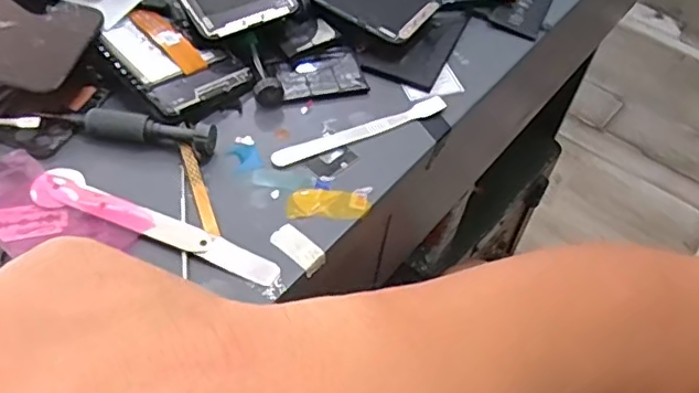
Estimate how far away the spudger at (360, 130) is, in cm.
39.2
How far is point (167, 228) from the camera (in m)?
0.333
